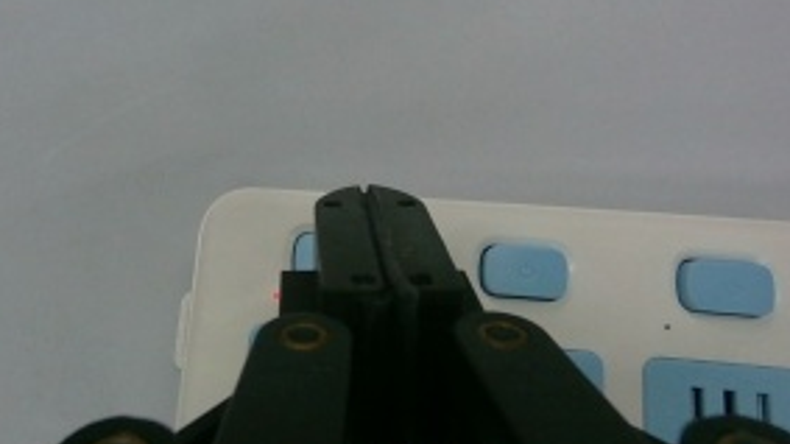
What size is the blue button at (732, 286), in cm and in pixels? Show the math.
Actual span ≈ 1.9 cm
Edge pixels: (676, 282), (773, 290)
Apparent span = √((773 - 676)² + (290 - 282)²) = 97 px
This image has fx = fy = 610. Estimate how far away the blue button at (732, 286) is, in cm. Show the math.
Depth = focal length · actual span / apparent span = 610 · 1.9 / 97 = 11.9 cm
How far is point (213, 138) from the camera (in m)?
0.179
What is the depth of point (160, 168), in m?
0.179
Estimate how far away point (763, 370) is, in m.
0.124
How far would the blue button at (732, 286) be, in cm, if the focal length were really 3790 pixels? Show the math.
Depth = focal length · actual span / apparent span = 3790 · 1.9 / 97 = 74.2 cm
